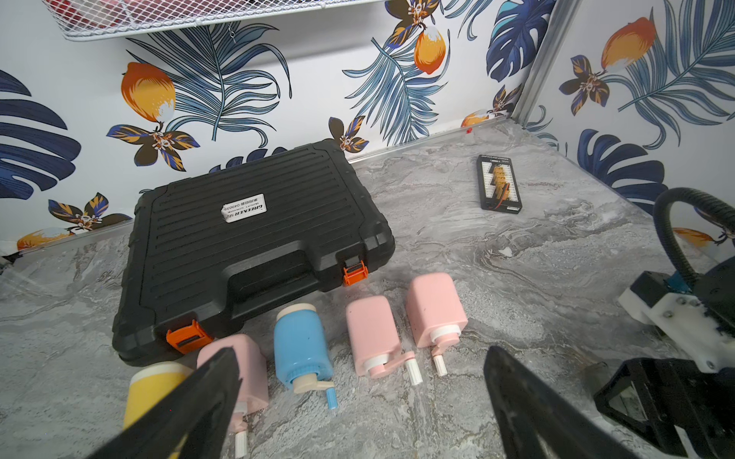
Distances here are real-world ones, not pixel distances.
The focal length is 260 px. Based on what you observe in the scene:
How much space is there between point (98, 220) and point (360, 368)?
1.927ft

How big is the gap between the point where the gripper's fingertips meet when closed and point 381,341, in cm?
20.0

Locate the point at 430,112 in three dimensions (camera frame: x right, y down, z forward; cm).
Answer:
(17.0, -24.6, 64.4)

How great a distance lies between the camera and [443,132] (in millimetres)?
681

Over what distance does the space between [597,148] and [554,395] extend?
742 millimetres

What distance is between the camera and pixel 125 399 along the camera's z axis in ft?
1.038

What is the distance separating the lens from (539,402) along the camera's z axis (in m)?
0.070

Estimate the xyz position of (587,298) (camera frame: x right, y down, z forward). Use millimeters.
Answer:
(336, 114, 382)

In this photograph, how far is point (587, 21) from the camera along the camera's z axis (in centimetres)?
53.8

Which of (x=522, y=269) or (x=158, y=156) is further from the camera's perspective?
(x=158, y=156)

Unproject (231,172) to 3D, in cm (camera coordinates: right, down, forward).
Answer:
(-23.7, -7.5, 46.6)

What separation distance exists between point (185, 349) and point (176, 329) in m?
0.034

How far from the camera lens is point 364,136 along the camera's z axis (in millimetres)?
618

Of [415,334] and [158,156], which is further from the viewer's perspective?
[158,156]

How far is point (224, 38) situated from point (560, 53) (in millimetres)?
717

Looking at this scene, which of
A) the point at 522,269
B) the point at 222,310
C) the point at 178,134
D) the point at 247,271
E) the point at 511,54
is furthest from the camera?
the point at 511,54

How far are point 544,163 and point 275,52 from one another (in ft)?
1.953

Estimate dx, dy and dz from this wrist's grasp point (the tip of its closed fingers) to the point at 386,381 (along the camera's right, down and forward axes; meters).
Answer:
(0.031, 0.143, 0.228)

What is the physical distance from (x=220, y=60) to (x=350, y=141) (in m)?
0.290

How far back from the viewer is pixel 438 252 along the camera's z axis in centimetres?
43.8

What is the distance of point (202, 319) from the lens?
30.8 cm

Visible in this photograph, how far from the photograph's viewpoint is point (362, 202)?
0.411 metres

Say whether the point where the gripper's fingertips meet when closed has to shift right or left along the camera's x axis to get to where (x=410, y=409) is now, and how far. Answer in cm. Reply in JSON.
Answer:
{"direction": "right", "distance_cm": 5.8}

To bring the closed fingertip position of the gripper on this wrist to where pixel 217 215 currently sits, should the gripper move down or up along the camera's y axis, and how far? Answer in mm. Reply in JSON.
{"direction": "up", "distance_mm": 53}

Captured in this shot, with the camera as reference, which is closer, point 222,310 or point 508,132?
point 222,310

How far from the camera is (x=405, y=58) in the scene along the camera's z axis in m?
0.528

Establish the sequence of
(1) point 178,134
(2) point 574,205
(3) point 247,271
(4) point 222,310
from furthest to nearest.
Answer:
(2) point 574,205 > (1) point 178,134 > (3) point 247,271 > (4) point 222,310
